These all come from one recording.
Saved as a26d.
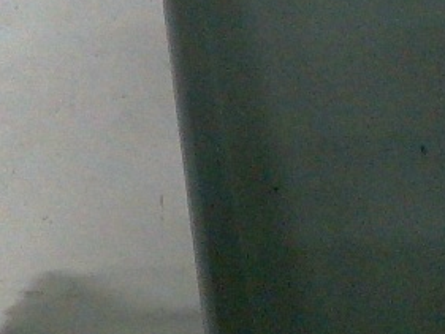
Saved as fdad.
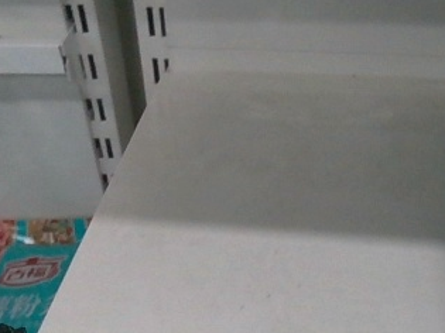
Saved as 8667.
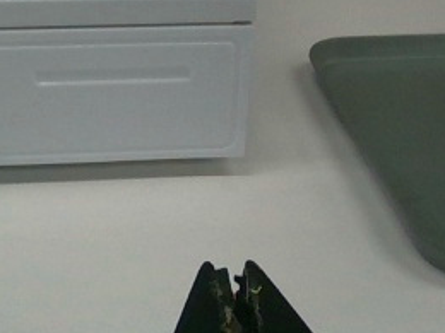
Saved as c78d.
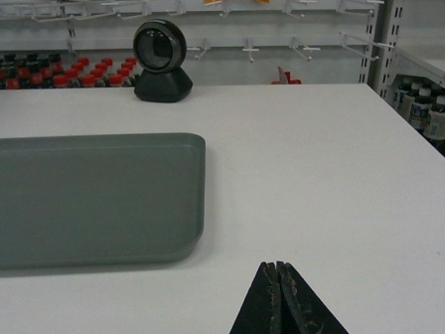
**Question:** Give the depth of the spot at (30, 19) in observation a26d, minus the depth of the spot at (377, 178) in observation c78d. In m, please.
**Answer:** -0.339 m

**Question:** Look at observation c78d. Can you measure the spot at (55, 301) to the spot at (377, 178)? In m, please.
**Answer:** around 0.372 m

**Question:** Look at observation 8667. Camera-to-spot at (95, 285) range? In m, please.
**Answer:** around 0.332 m

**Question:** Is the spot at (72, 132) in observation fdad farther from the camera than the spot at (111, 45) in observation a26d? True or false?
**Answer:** true

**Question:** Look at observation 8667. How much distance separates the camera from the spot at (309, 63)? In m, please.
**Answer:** around 0.549 m

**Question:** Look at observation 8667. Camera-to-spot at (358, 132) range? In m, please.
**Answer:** around 0.456 m

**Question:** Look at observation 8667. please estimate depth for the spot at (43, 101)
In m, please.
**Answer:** around 0.366 m

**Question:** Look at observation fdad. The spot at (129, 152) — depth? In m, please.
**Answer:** around 0.445 m

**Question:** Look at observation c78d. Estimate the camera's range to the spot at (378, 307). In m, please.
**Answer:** around 0.300 m

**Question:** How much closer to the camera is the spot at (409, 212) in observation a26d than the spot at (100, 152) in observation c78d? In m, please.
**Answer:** 0.430 m

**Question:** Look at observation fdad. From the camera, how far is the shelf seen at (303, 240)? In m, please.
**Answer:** around 0.359 m

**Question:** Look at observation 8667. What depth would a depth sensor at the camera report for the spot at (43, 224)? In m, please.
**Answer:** around 0.367 m

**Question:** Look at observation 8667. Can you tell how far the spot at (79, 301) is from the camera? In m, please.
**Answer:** around 0.323 m

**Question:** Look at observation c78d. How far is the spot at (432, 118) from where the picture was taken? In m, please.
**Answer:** around 1.072 m

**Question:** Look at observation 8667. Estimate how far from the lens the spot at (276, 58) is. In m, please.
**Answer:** around 0.553 m

